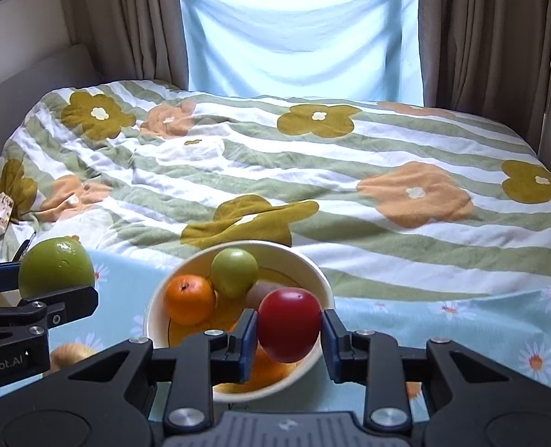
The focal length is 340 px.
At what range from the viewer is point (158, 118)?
1.309m

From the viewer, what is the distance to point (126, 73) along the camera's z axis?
60.35 inches

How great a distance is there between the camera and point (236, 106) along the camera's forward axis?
1262mm

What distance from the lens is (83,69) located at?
145.0 cm

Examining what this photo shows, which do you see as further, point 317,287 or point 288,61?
point 288,61

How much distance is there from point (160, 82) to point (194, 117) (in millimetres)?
533

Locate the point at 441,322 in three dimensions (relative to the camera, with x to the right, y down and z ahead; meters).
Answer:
(0.184, 0.110, 0.341)

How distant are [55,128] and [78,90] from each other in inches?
8.85

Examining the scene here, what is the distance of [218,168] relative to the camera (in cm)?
99.9

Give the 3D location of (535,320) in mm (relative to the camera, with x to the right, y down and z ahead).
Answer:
(311, 114, 316)

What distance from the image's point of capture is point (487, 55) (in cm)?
106.4

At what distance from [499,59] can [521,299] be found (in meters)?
1.178

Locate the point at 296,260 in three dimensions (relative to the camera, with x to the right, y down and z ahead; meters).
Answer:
(0.024, 0.043, 0.396)

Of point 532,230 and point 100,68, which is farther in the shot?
point 100,68

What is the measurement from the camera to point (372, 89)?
147.2cm

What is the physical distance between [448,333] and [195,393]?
0.345 metres

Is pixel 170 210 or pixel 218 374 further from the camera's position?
pixel 170 210

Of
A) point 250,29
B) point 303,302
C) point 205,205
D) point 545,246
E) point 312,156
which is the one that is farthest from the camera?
point 250,29

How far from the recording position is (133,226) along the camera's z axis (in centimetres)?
82.6

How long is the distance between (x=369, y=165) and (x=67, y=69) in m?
1.485

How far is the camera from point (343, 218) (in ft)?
2.406

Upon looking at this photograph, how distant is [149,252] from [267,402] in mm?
537

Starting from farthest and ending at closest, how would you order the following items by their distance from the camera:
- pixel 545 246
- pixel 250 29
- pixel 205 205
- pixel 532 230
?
pixel 250 29 → pixel 205 205 → pixel 532 230 → pixel 545 246
